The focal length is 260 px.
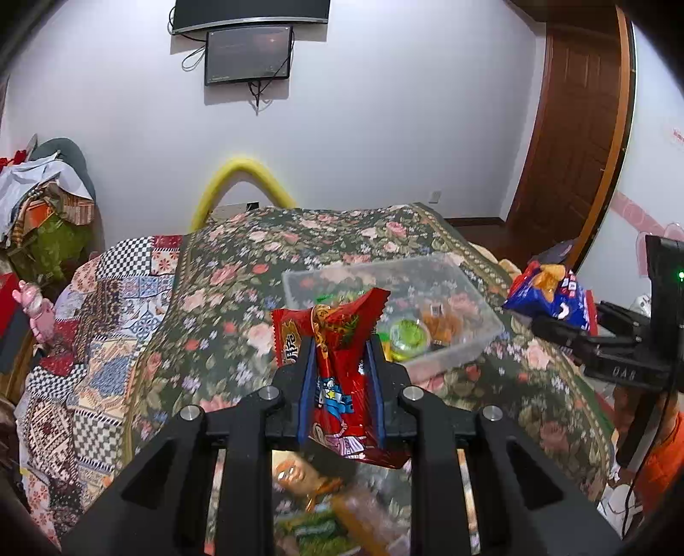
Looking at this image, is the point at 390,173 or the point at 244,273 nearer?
the point at 244,273

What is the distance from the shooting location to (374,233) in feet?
1.978

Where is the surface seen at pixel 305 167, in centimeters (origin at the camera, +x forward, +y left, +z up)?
(130.6, 20.2, 58.2)

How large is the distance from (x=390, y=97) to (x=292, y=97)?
530mm

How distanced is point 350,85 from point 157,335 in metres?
1.333

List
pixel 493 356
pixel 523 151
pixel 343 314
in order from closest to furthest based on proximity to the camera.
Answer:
pixel 343 314
pixel 493 356
pixel 523 151

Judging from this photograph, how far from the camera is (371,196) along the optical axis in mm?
1562

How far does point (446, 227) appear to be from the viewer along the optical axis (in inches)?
24.77

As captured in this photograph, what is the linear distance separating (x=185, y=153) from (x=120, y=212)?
51.1 cm

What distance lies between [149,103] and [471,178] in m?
2.096

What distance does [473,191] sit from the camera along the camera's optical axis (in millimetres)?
1803

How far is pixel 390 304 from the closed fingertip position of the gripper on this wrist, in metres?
0.278

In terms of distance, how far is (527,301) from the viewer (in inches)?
6.57

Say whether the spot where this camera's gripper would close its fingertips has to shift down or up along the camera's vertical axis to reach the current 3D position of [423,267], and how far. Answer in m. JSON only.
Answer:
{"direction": "up", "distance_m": 0.048}

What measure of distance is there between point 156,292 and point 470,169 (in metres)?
1.980

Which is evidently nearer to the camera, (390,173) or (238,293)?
(238,293)

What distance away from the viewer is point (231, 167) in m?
1.143

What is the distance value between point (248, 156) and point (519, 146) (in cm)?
204.5

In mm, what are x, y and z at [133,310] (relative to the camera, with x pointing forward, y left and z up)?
(592, 621, -101)

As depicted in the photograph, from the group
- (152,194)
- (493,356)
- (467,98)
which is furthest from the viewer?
(467,98)

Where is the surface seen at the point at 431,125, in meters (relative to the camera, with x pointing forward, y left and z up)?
(1.346, -0.538, 0.920)

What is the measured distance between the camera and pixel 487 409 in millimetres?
64

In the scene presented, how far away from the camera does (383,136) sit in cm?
132.4

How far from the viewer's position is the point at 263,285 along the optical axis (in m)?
0.411

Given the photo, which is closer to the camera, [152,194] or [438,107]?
[152,194]

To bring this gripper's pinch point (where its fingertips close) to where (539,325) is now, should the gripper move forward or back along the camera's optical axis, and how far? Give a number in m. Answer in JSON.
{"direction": "forward", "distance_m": 0.029}

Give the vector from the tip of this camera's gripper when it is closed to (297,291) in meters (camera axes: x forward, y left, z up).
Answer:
(0.205, 0.059, 0.016)
